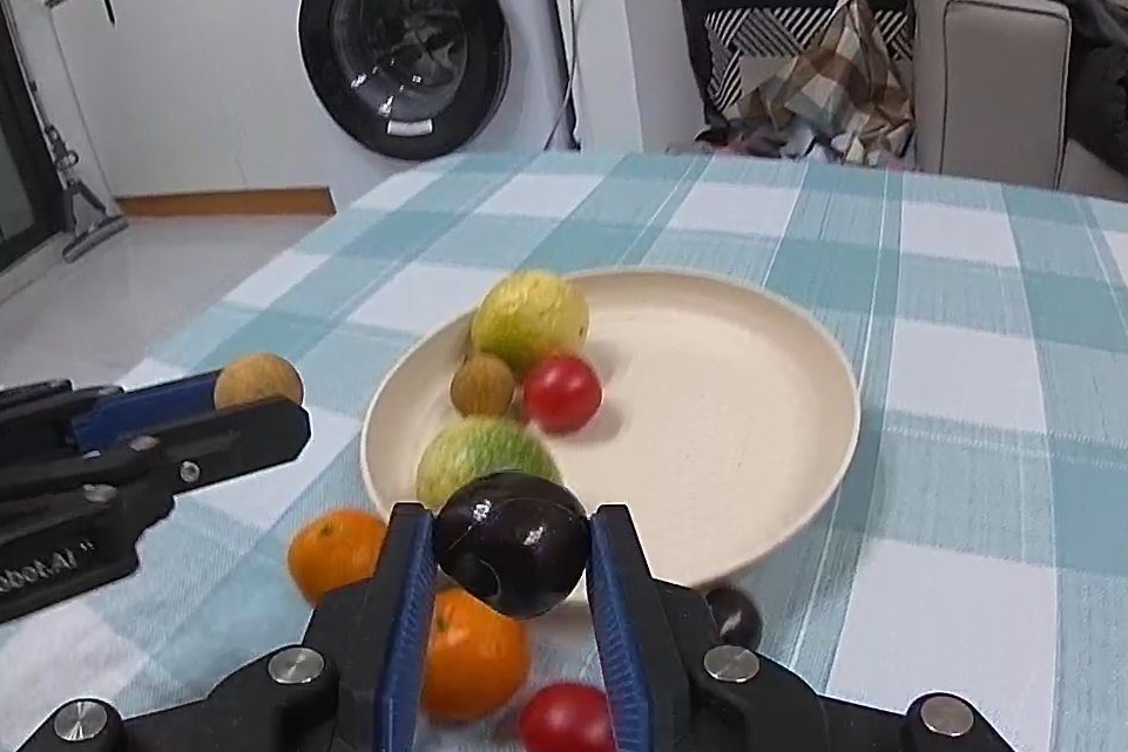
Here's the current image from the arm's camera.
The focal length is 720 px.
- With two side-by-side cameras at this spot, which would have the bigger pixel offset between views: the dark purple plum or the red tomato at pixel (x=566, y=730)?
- the dark purple plum
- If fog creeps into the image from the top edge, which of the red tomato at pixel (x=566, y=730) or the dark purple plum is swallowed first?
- the dark purple plum
